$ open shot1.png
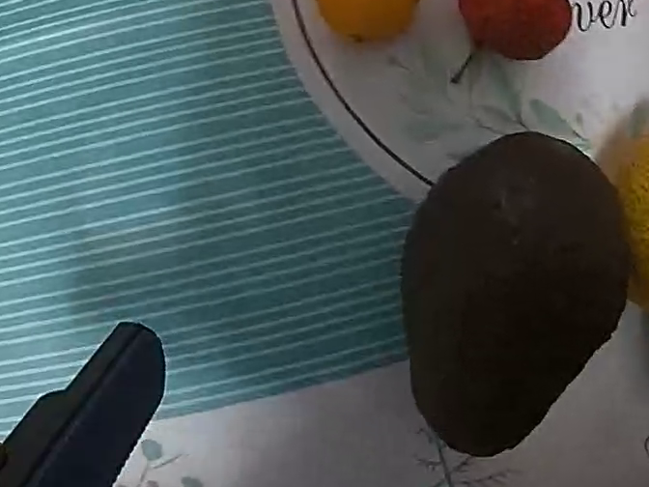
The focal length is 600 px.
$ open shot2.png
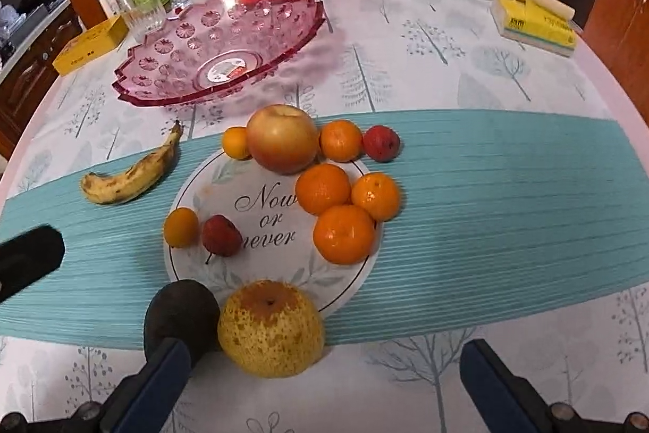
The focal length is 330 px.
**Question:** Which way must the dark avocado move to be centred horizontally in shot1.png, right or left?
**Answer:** Left

